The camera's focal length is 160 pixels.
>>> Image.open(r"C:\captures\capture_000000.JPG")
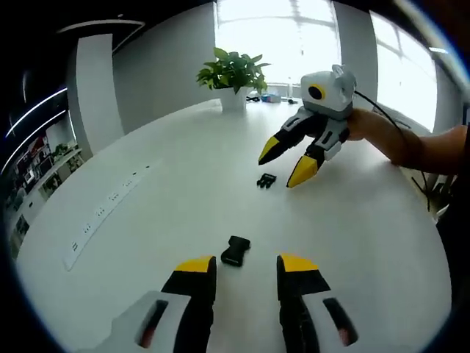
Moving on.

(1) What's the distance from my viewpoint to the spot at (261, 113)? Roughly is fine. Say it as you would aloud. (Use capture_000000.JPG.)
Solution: Sixty-six centimetres
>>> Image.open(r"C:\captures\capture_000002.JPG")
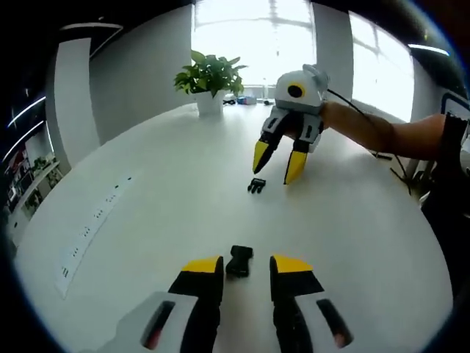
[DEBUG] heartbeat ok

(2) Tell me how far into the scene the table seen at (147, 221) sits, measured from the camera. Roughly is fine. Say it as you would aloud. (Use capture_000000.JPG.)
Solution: Seventeen centimetres
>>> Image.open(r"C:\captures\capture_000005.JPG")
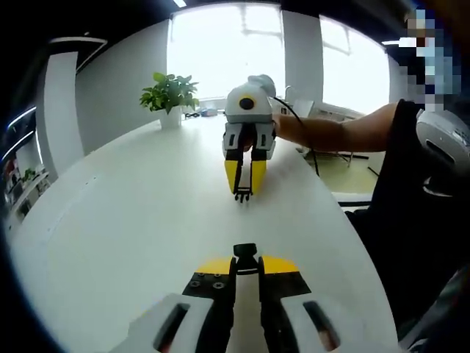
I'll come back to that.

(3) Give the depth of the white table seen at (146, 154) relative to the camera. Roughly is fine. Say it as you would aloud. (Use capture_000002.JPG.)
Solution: Thirty-five centimetres
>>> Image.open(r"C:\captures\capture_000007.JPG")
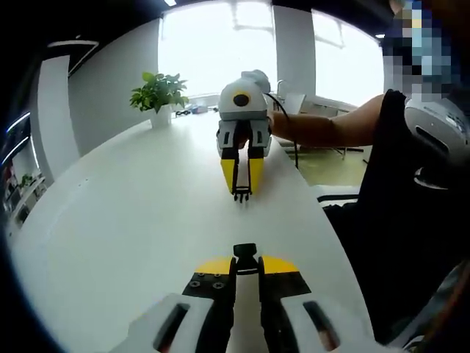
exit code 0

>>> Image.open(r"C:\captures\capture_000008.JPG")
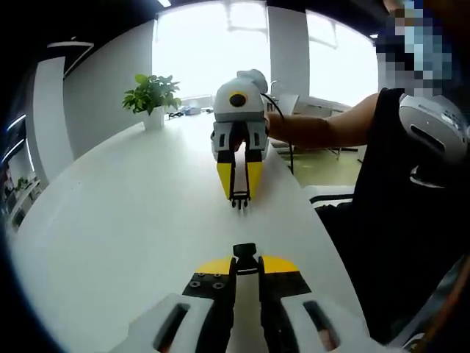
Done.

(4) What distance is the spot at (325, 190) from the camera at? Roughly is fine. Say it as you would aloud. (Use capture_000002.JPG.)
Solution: Twenty-one centimetres
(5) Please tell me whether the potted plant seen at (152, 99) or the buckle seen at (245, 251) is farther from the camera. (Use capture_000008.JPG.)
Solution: The potted plant
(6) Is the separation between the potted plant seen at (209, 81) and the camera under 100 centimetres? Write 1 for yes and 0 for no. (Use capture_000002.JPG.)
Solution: 1
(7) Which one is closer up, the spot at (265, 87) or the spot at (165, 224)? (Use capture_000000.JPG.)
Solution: The spot at (165, 224)
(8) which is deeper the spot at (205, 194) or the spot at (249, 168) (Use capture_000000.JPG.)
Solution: The spot at (249, 168)
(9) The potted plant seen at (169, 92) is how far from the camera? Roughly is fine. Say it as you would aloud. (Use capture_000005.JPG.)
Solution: Sixty-eight centimetres
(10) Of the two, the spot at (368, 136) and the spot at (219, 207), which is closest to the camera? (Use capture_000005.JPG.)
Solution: The spot at (219, 207)
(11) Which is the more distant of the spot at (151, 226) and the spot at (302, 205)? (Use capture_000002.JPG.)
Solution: The spot at (302, 205)
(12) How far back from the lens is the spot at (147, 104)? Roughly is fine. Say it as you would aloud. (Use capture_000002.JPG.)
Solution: One hundred eighty-two centimetres
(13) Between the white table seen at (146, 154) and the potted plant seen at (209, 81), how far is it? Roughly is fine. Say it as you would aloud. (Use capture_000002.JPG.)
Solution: Forty-seven centimetres
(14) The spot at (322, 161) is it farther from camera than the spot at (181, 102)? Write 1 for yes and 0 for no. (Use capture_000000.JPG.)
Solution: 0
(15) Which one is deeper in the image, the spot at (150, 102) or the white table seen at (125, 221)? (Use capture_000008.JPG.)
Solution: The spot at (150, 102)
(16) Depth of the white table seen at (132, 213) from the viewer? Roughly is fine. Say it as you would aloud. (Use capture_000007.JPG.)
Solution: Twenty centimetres
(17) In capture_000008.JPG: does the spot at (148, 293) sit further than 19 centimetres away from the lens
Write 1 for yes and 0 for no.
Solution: 0
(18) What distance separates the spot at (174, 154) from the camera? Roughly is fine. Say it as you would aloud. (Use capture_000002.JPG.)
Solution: Thirty-four centimetres
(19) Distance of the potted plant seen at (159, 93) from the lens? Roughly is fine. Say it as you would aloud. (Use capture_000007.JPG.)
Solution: Sixty-six centimetres
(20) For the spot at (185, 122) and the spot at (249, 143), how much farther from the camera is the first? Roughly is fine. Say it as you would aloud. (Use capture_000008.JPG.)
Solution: Fifty-six centimetres
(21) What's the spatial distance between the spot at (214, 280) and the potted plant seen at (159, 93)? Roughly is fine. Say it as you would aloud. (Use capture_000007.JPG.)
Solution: Ninety-two centimetres
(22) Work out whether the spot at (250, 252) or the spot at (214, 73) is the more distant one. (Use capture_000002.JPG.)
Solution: The spot at (214, 73)
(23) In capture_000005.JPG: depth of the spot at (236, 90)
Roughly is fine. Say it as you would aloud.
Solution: Twenty-one centimetres
